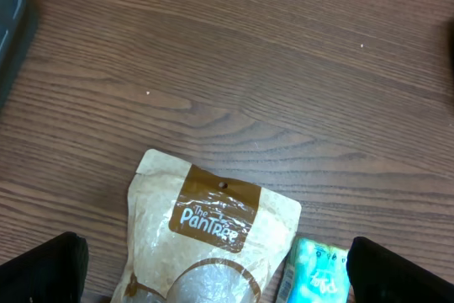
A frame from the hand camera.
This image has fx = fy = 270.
### Quick one: gripper-relative move to the small teal packet located at (316,283), all three components? Tell me briefly.
Approximately 8.6 cm right, 12.8 cm down and 8.7 cm forward.

### How far ahead of your fingertips is the brown Pantree pouch located at (213,224), counting only the way the gripper faces? Tell me briefly.
10.9 cm ahead.

